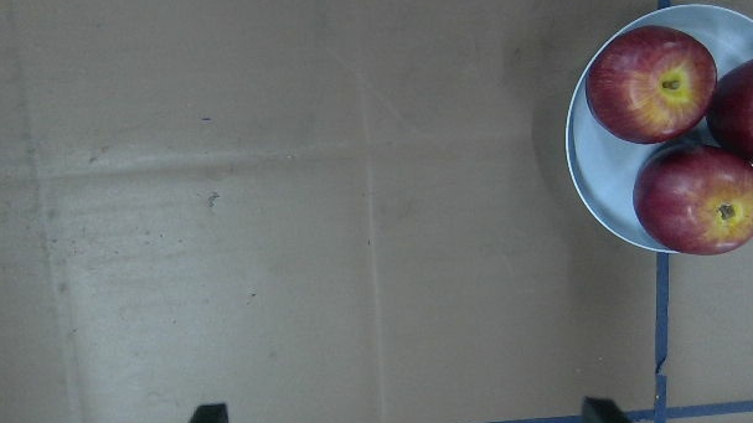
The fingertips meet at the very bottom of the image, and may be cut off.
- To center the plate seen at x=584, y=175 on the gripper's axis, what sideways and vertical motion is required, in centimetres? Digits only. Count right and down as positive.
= [16.1, -5.6]
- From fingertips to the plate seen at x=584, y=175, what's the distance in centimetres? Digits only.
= 33.5
